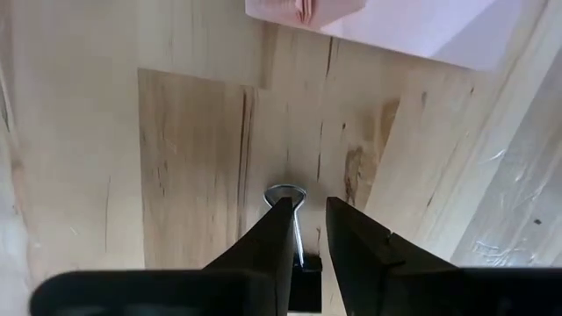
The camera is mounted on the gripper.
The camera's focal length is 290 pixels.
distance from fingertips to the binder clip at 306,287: 4 centimetres
